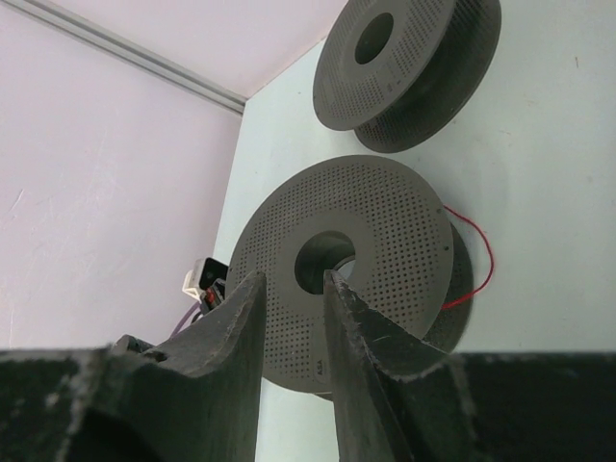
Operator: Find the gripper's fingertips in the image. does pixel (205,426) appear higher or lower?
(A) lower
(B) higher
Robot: A
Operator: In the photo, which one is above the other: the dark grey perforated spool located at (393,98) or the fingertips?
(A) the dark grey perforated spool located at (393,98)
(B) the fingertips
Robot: A
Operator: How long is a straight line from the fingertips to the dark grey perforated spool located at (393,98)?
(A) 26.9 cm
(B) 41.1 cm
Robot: A
